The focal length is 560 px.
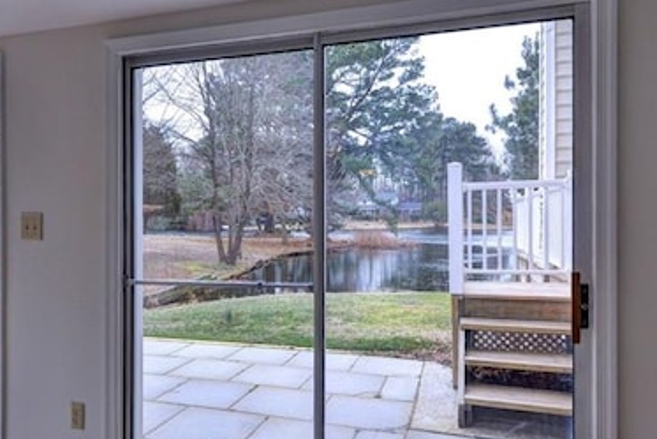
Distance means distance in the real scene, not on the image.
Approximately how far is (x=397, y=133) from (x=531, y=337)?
35.4 inches

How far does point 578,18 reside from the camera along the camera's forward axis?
2042 mm

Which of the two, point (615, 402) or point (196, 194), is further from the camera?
point (196, 194)

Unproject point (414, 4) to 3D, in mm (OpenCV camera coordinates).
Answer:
(297, -761, 2127)

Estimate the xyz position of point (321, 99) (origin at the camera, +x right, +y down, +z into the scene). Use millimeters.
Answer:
(-36, -464, 2264)

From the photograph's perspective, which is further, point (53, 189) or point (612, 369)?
point (53, 189)

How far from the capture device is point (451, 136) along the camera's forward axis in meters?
2.16

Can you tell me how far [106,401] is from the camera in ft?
7.76

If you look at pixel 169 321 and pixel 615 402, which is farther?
pixel 169 321

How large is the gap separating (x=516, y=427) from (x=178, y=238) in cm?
156

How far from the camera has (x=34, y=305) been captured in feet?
8.20

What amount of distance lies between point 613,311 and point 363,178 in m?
0.96

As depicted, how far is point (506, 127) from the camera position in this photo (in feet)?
6.92

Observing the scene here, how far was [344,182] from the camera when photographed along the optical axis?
2250mm

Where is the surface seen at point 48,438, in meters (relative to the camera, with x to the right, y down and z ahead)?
(-1.31, 1.02, 2.44)

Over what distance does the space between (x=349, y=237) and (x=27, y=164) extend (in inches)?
61.3

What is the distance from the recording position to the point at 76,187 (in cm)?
247

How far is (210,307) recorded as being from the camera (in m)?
2.40

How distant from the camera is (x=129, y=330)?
2.43m

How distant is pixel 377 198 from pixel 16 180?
169 cm

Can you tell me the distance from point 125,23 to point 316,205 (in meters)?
1.17
